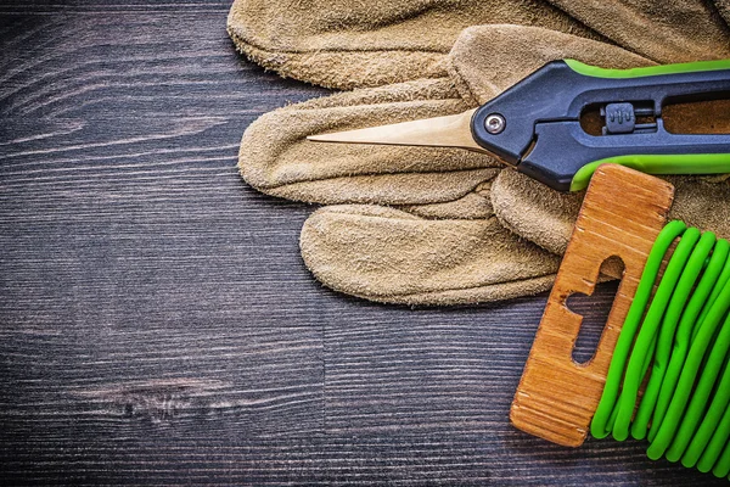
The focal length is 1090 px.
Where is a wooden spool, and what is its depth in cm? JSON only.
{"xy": [590, 245], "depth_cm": 31.9}
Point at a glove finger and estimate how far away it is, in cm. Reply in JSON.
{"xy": [360, 163], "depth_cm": 33.7}
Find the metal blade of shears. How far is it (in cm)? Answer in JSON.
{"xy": [414, 133], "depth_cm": 32.3}
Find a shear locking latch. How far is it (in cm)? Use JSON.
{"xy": [627, 119], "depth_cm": 32.1}
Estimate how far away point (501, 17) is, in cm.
34.5
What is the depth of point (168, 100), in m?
0.349
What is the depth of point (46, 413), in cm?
33.8
